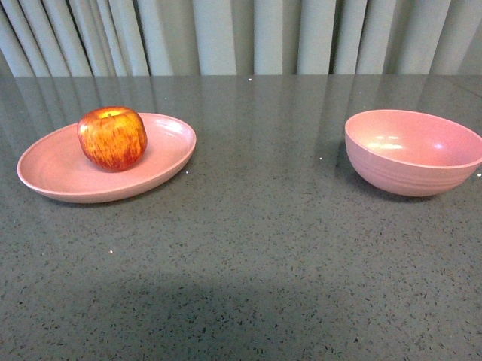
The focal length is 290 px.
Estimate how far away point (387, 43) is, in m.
0.667
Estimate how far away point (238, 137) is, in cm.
43.6
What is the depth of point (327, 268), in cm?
23.5
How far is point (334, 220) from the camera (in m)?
0.283
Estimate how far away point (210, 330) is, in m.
0.194
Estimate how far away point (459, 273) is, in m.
0.231
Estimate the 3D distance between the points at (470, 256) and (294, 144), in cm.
23.3
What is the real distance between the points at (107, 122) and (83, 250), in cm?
13.2
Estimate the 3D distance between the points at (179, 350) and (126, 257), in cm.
9.3
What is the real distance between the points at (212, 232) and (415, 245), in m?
0.178
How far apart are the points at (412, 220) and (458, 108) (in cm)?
37.2
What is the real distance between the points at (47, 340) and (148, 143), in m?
0.217
